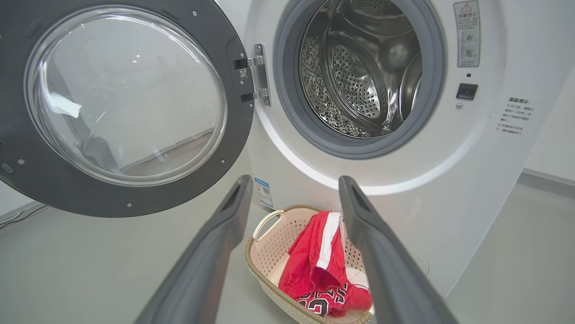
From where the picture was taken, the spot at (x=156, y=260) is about 67.9 centimeters away.
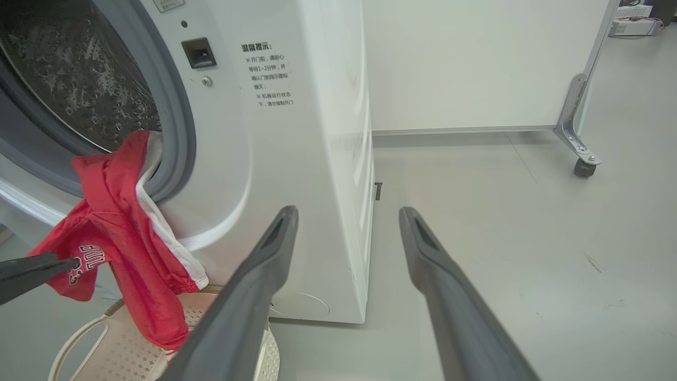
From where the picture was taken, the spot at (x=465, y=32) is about 69.2 centimeters away.
